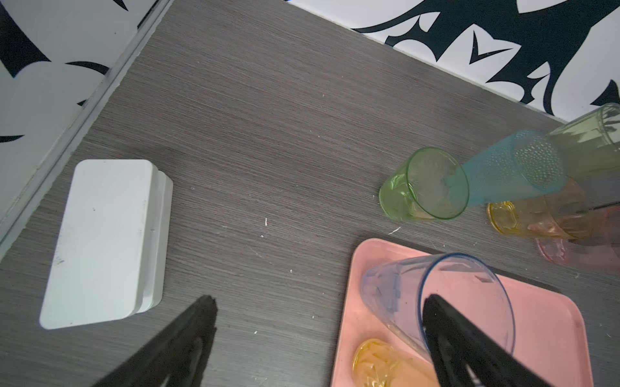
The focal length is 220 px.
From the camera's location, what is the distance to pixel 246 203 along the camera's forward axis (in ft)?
0.95

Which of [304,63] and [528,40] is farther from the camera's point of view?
[528,40]

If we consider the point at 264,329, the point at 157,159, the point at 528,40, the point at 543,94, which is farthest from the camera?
the point at 543,94

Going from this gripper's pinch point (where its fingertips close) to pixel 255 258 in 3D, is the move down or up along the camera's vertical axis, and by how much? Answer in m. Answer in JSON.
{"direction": "down", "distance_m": 0.037}

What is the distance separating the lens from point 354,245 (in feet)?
1.00

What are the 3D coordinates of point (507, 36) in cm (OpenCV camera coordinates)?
(35.2, -25.8, 40.2)

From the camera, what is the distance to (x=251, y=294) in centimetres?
26.2

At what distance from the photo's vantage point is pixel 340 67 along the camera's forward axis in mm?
389

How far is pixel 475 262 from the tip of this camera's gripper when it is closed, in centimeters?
15.4

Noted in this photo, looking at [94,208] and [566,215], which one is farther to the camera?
[566,215]

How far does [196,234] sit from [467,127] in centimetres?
48.8

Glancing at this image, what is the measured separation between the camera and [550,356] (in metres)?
0.32

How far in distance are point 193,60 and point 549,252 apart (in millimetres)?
646

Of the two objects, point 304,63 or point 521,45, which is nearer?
point 304,63

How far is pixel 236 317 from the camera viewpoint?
252 millimetres

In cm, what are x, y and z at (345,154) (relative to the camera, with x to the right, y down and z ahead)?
(4.3, -4.5, 34.2)

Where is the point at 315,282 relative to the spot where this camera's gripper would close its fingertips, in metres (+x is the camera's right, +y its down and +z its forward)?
(-0.002, 0.068, 0.187)

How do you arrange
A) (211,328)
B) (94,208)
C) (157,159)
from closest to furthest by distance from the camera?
(211,328)
(94,208)
(157,159)

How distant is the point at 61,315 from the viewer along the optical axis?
0.18 meters

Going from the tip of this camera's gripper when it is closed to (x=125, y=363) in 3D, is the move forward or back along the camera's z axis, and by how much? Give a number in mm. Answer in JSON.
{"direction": "back", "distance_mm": 30}

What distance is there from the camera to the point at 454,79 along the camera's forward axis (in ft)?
1.46

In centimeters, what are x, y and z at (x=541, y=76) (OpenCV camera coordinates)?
(46.2, -20.9, 44.8)

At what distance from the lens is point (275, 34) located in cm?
37.9

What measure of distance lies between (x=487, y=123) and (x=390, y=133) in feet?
0.73

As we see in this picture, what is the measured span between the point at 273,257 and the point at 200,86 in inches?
10.11

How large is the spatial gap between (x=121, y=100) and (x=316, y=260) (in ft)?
1.09

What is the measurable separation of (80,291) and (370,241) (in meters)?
0.30
